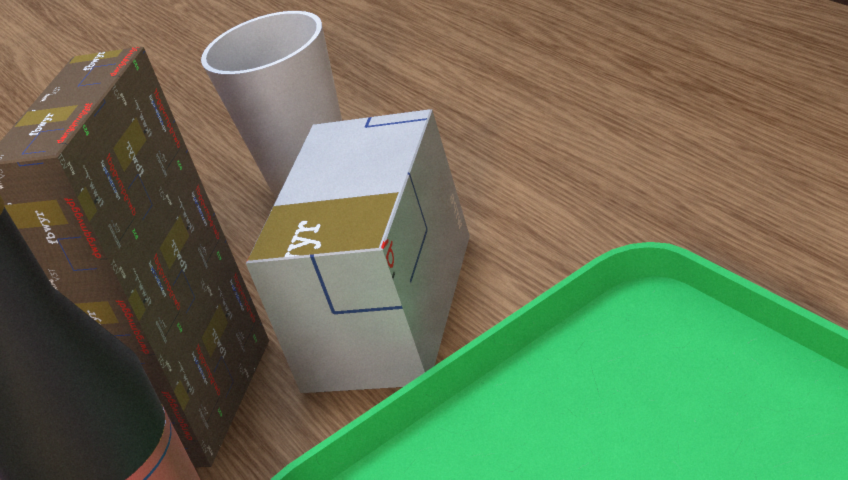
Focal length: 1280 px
<question>Please report the distance between the lens and the box at [362, 253]. Use millimetres. Roughly is fine.</question>
<answer>571 mm</answer>
<question>Please report the distance between the lens and point [321, 37]. Use millimetres. Roughly is fine.</question>
<answer>736 mm</answer>
<question>Please report the distance between the lens and point [575, 363]. Use millimetres. Roughly is fine.</question>
<answer>595 mm</answer>
<question>Please report the distance between the lens and the cup at [274, 89]. Use millimetres. Roughly is fine.</question>
<answer>723 mm</answer>
